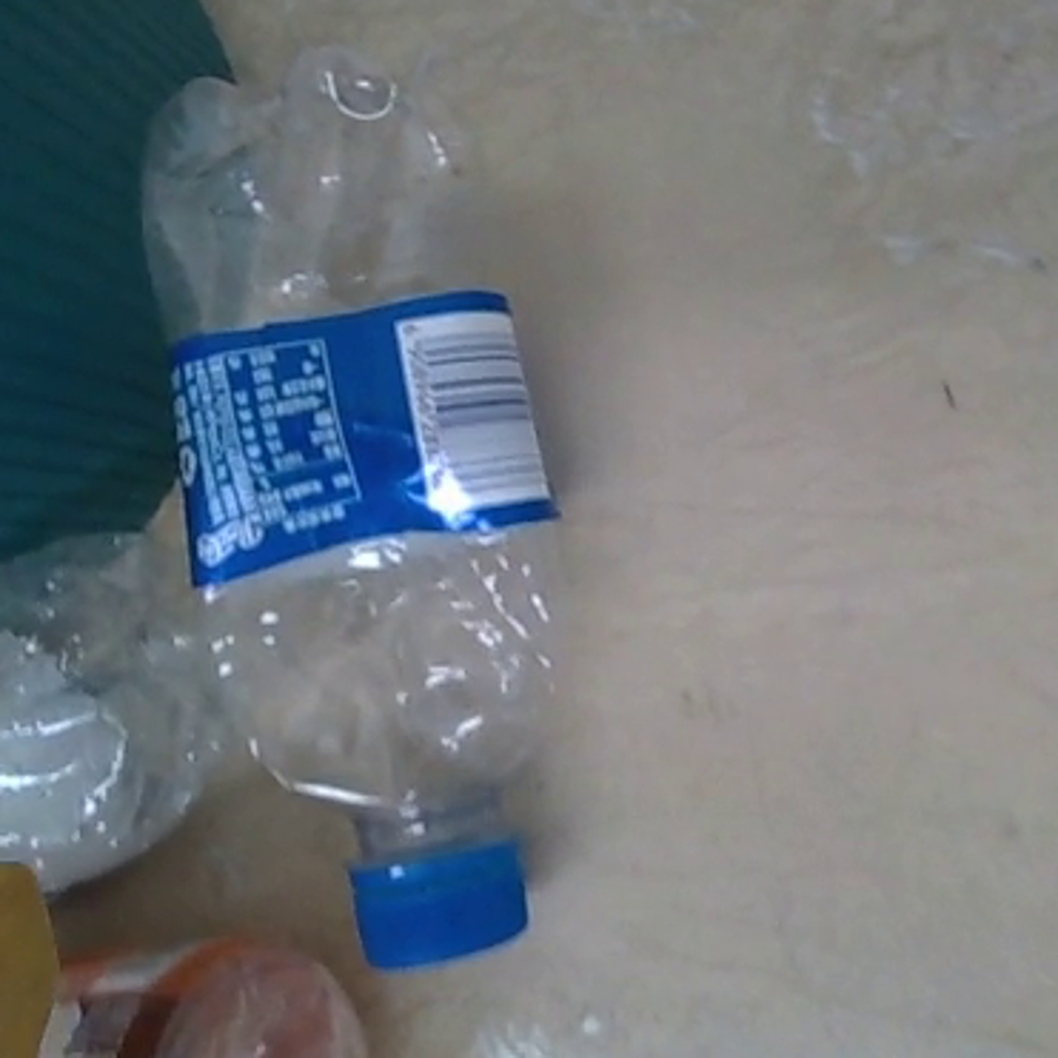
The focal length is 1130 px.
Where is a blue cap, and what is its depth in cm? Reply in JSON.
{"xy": [426, 908], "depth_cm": 18.9}
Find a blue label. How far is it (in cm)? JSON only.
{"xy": [369, 423], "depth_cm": 18.8}
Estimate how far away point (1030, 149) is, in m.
0.202
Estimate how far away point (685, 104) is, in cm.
22.2
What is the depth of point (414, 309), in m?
0.190
